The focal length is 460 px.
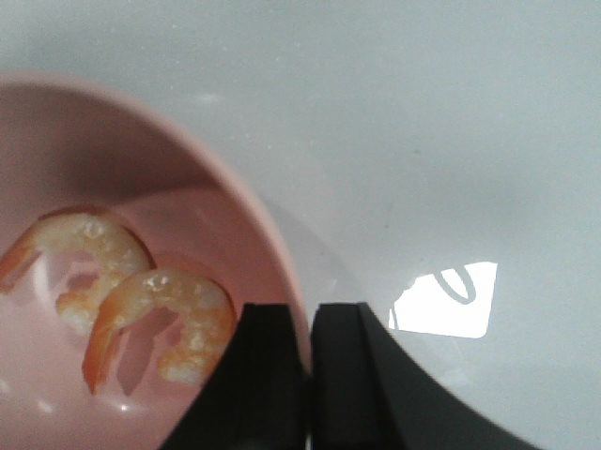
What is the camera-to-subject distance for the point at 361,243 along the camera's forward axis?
16.6cm

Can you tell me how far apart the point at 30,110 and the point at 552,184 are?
16.0 centimetres

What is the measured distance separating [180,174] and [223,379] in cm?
8.8

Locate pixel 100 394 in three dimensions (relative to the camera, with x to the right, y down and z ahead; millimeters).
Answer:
(-69, 63, 163)

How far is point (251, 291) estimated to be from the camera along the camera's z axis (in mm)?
156

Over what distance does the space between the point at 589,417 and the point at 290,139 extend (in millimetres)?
147

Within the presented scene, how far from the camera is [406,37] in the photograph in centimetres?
15.1

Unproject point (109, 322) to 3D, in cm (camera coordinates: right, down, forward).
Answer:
(-6.4, 3.7, 15.9)

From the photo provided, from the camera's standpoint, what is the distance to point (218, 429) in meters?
0.069

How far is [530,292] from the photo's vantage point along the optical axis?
0.162 metres

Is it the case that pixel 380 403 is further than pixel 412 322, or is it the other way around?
pixel 412 322

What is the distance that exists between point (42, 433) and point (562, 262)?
183mm

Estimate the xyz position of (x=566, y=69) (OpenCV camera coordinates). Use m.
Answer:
(0.085, -0.045, 0.147)

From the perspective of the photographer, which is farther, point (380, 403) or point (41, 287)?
point (41, 287)

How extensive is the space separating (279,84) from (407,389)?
0.372ft

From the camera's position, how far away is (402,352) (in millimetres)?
88

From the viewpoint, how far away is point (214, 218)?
156 mm

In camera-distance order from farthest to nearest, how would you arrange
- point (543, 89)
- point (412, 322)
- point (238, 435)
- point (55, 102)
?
point (412, 322) > point (543, 89) > point (55, 102) > point (238, 435)

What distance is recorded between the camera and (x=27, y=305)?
6.17 inches

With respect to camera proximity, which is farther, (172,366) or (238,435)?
(172,366)

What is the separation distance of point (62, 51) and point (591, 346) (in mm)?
214

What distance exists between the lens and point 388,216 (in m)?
0.163

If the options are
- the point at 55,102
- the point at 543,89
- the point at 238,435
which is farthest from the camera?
the point at 543,89
